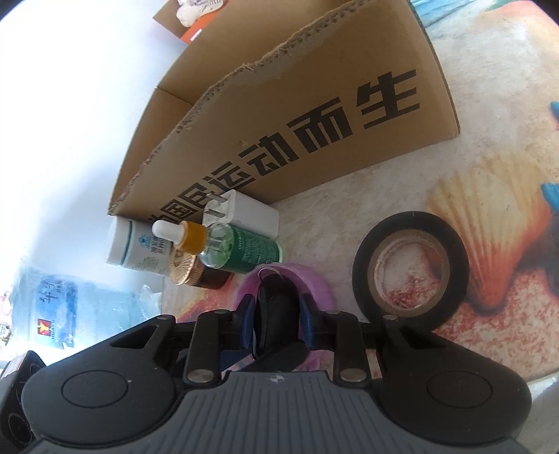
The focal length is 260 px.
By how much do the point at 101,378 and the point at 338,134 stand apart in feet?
0.48

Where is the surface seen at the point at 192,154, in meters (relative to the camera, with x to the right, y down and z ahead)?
(-0.051, -0.051, 0.147)

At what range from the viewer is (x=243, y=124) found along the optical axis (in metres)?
0.12

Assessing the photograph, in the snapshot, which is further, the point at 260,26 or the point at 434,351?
the point at 260,26

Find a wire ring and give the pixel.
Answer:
(314, 284)

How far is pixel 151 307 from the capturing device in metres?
0.57

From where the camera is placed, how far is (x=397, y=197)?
14.5 centimetres

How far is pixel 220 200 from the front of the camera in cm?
18.8

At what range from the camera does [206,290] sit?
263 millimetres

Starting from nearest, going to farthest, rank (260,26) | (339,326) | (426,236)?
(339,326) < (426,236) < (260,26)

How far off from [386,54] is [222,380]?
12.4cm

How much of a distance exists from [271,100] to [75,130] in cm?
95.8

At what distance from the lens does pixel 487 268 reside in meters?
0.10

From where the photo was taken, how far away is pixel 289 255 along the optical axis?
19.5 cm

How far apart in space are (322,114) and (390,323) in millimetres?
99

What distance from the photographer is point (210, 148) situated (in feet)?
0.47

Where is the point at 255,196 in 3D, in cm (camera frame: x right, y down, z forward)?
(-1.7, -3.3, 20.7)
